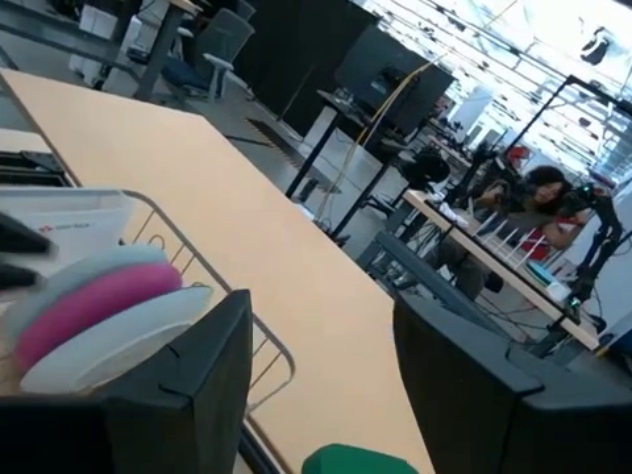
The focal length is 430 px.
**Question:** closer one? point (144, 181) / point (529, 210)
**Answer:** point (144, 181)

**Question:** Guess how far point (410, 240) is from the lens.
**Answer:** 2.95m

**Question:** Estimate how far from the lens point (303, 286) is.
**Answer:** 1.05m

